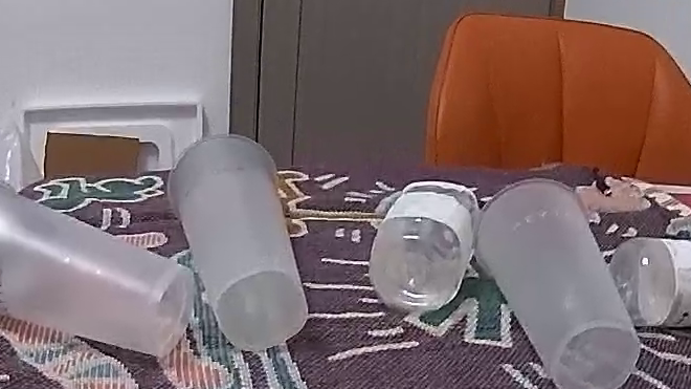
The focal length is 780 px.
<question>If this photo were flipped upside down, would the small bottle at <424, 243> appear below the orange chair at <571, 102>?</question>
<answer>no</answer>
<question>Would the small bottle at <424, 243> need a longer hook than the orange chair at <571, 102> to pull it in to the camera?</question>
<answer>no</answer>
<question>Raising the minimum range of a depth filter until one of the small bottle at <424, 243> or the orange chair at <571, 102> is dropped, which goes first?</question>
<answer>the small bottle</answer>
<question>Suppose the arm on whichever side of the frame is closer handles the orange chair at <571, 102>. Is that the right-side arm?</question>
<answer>yes</answer>
<question>If the camera were centred on the orange chair at <571, 102> and should pan to centre the small bottle at <424, 243>, which pan direction would be an error, left or right?</question>
<answer>right</answer>
